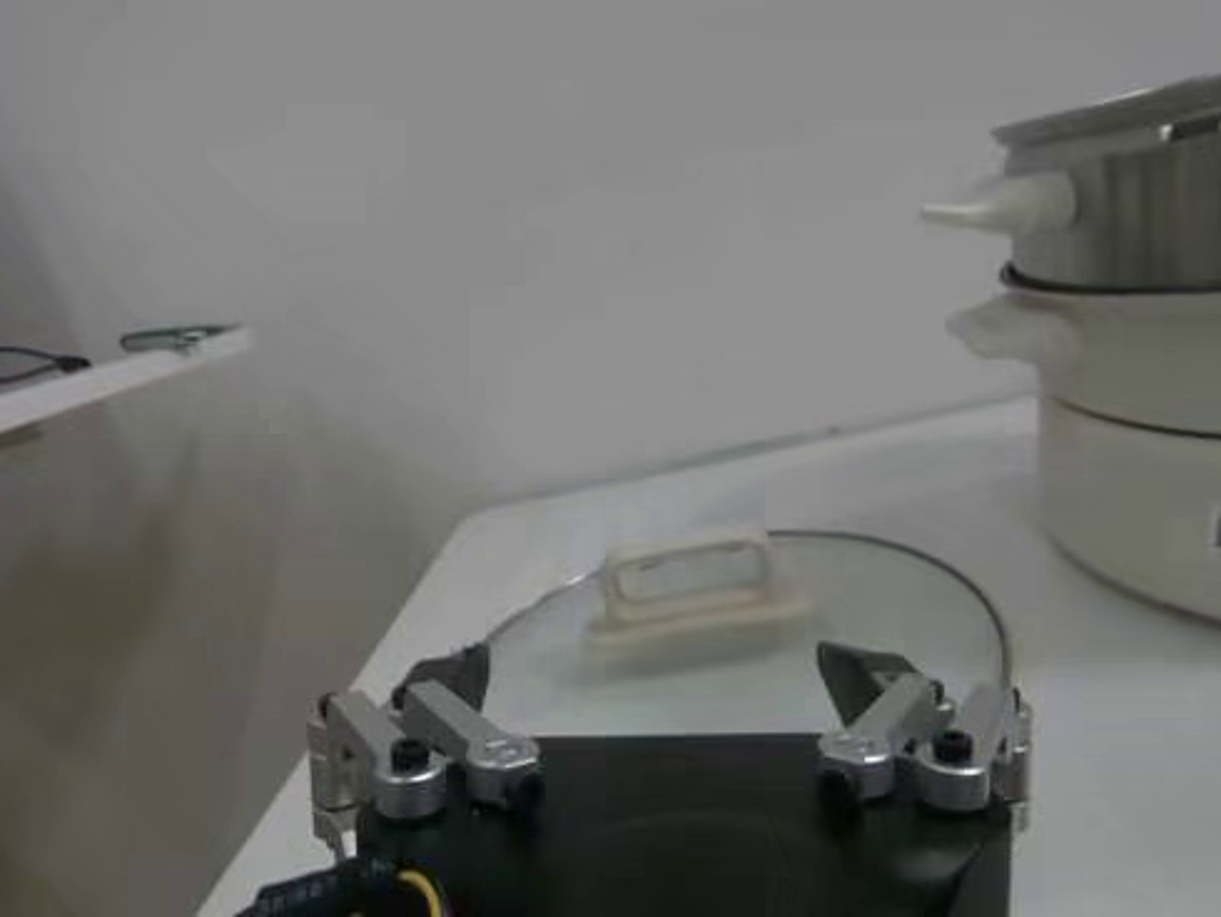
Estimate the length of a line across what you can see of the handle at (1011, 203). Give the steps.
Actual size ~ 5.5 cm
Edge pixels: (945, 203), (1075, 203)
Size in the image = 1075 - 945 = 130 px
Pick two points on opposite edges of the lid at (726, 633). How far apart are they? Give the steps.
Actual size ~ 28.6 cm
Edge pixels: (490, 637), (999, 629)
Size in the image = sqrt((999 - 490)**2 + (637 - 629)**2) = 509 px
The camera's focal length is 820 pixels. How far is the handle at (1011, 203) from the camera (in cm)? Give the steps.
Depth = focal length * actual size / size in the image = 820 * 5.5 / 130 = 34.7 cm
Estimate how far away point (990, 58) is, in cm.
62.1
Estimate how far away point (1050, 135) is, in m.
0.350
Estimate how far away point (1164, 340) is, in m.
0.321
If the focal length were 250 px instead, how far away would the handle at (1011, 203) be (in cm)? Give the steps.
Depth = focal length * actual size / size in the image = 250 * 5.5 / 130 = 10.6 cm
